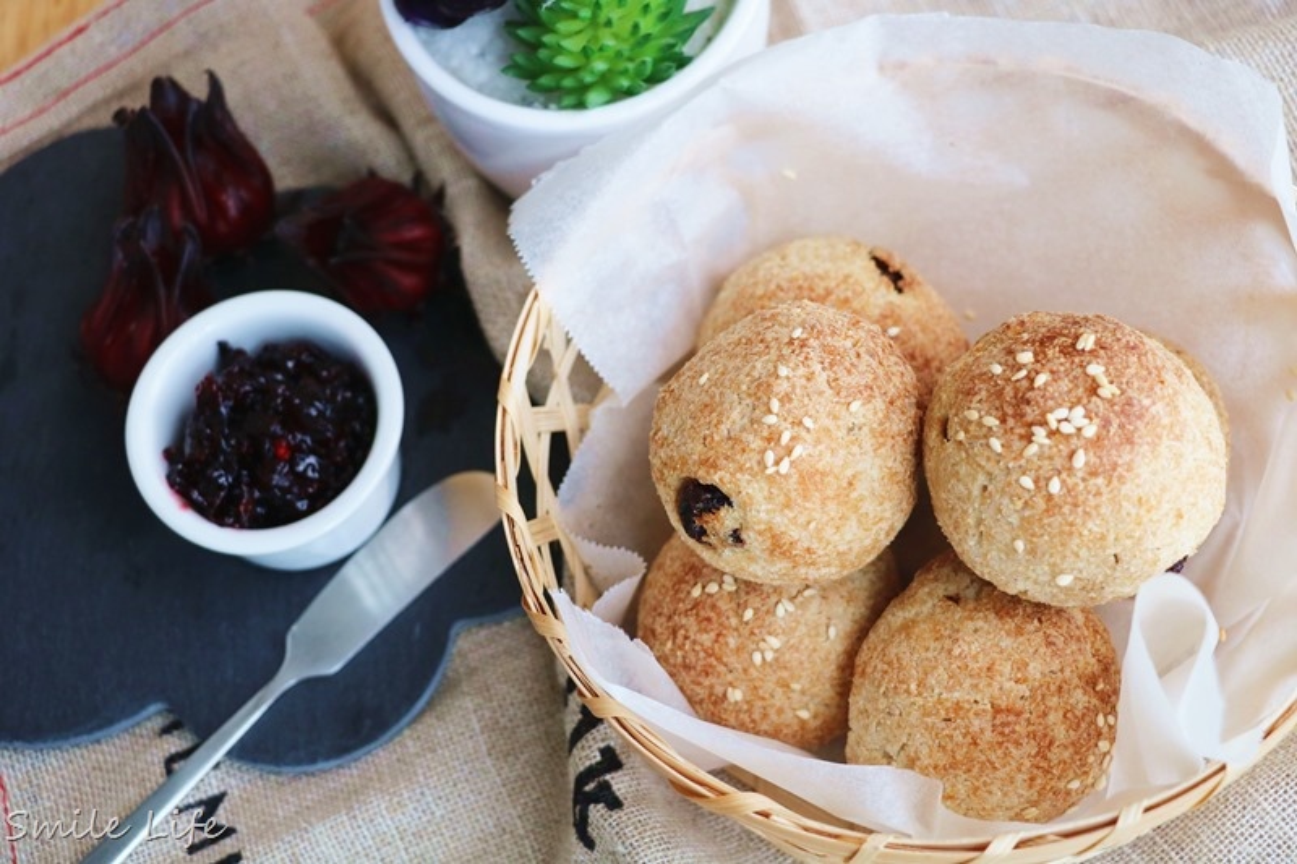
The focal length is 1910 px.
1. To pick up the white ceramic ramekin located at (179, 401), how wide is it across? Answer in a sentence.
The real-world width of the white ceramic ramekin located at (179, 401) is close to 7.0 centimetres.
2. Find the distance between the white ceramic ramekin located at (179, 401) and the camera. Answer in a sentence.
Relative to the camera, the white ceramic ramekin located at (179, 401) sits at a depth of 47.0 centimetres.
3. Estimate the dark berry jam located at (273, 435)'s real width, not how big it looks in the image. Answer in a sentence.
The true width of the dark berry jam located at (273, 435) is 5.3 centimetres.
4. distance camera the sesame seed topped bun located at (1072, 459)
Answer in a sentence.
The camera is separated from the sesame seed topped bun located at (1072, 459) by 38.6 centimetres.
